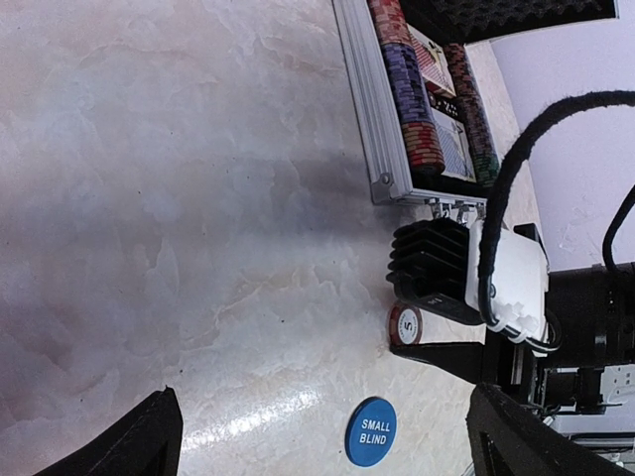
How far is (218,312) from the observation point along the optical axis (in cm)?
15.6

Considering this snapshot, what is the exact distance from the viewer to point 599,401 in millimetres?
398

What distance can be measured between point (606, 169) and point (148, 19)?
804mm

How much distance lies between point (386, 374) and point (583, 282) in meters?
0.14

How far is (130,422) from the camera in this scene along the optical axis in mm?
70

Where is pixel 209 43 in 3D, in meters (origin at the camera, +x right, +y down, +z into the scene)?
(-0.062, -0.112, 0.172)

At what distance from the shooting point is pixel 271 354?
17.0 cm

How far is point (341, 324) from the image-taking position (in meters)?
0.21

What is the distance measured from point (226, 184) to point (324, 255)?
0.235 ft

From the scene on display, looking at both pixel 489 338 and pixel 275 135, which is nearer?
pixel 489 338

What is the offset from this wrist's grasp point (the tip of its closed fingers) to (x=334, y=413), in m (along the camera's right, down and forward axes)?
(0.008, 0.053, 0.097)

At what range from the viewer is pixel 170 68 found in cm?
15.4

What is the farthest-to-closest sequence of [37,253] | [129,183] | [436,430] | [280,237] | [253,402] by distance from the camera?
[436,430]
[280,237]
[253,402]
[129,183]
[37,253]

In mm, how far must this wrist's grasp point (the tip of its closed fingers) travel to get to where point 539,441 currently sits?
60

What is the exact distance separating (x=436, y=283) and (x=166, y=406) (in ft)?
0.34

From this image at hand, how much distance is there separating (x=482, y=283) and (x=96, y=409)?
155 mm

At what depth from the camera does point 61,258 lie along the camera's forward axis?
0.11m

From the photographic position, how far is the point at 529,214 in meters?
0.56

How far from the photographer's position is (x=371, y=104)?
0.24 meters

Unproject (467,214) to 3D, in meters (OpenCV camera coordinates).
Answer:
(0.138, -0.022, 0.304)

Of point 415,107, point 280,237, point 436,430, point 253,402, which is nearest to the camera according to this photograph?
point 253,402

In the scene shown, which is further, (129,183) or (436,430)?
(436,430)

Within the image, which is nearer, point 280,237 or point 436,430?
point 280,237

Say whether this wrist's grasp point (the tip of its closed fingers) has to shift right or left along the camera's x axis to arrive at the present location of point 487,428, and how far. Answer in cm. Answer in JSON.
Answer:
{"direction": "right", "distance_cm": 4.6}

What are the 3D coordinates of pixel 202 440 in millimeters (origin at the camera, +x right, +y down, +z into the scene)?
(-53, 93, 137)

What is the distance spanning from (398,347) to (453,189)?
132 millimetres

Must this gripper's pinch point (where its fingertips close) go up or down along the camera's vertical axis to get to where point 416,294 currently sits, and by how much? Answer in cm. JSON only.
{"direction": "up", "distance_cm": 3.0}
